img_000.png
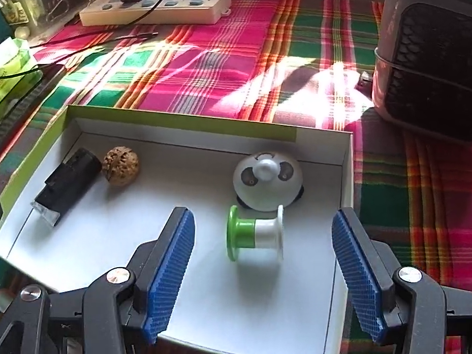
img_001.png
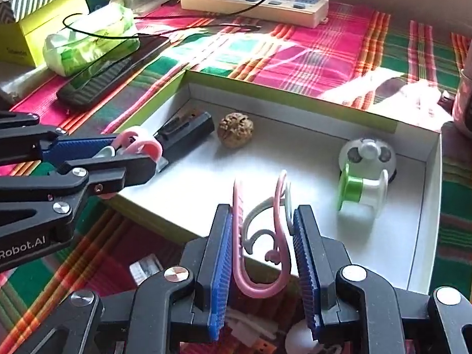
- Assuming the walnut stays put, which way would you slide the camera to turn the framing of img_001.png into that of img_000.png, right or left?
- right
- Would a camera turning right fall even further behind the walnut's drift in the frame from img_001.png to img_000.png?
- yes
